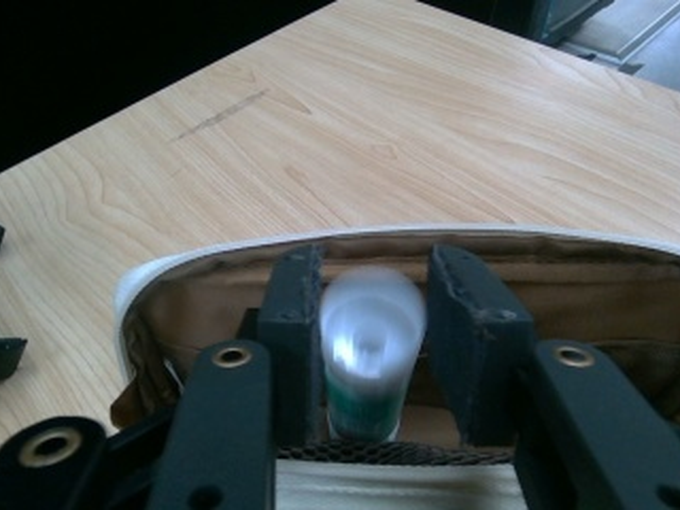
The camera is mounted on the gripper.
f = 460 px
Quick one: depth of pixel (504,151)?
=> 0.310 m.
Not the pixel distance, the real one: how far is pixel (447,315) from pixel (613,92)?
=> 0.340 m.
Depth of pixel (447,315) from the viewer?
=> 0.088 m.
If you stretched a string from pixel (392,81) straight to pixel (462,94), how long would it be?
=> 0.057 m.
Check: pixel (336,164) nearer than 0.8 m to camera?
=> Yes.
